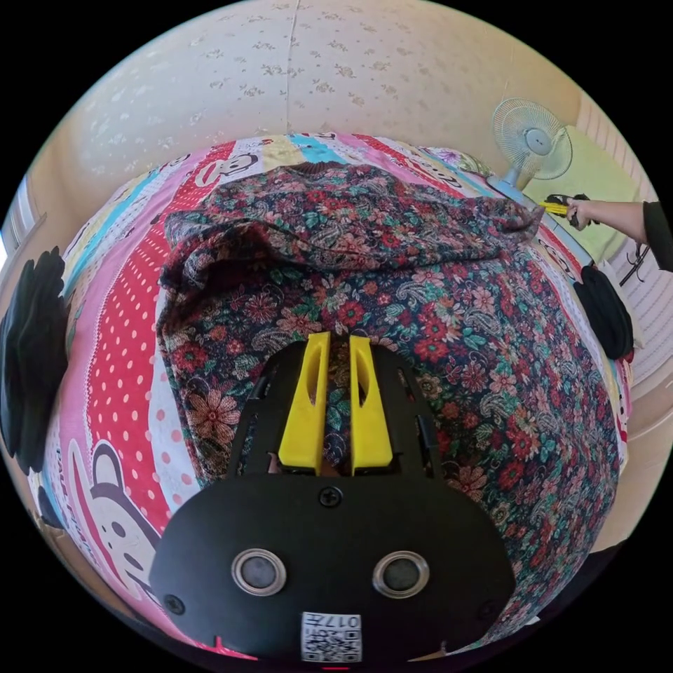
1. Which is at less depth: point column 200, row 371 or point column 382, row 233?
Point column 200, row 371.
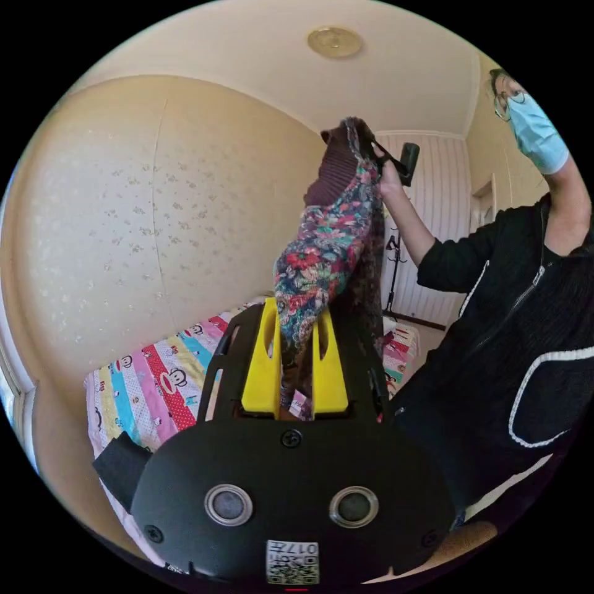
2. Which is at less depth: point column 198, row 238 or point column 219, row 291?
Point column 198, row 238.
